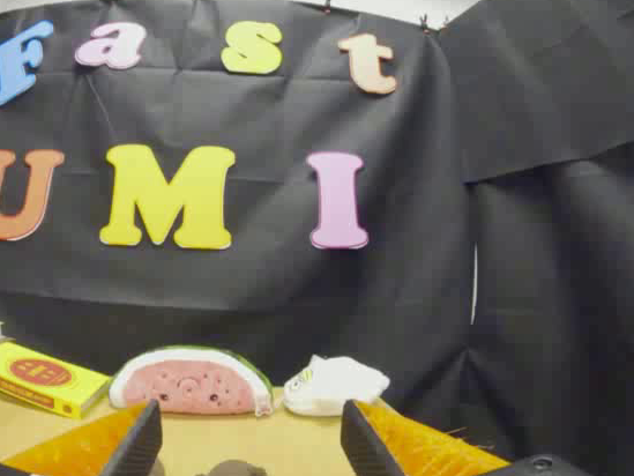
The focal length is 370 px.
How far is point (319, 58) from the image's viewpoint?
3.494 feet

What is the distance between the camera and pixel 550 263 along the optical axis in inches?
30.51

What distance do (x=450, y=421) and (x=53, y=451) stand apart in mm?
1172

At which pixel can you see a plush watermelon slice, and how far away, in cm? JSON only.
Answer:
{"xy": [192, 382], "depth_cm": 57.4}

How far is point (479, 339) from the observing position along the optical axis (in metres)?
0.96

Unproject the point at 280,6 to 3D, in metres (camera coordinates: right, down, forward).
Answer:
(-0.096, -0.930, 1.055)

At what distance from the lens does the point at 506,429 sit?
2.513 feet

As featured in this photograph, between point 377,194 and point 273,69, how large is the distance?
1.756ft

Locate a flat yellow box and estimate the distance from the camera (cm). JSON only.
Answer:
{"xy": [36, 379], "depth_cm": 48.1}

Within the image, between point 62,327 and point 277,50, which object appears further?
point 277,50

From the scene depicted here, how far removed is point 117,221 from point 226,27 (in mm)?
796

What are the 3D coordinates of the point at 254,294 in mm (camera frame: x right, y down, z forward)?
(-157, 165, 935)

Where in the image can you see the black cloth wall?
(590, 279)

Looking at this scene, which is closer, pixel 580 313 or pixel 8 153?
pixel 580 313

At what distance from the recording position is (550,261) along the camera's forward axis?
778 mm

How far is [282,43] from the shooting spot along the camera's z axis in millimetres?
1044

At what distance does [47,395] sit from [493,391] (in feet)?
3.41

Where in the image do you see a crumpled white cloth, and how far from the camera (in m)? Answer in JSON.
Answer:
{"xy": [334, 382], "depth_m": 0.609}

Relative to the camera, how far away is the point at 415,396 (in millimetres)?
959

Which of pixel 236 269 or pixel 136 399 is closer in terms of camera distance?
pixel 136 399

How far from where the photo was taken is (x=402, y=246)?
1.02 m
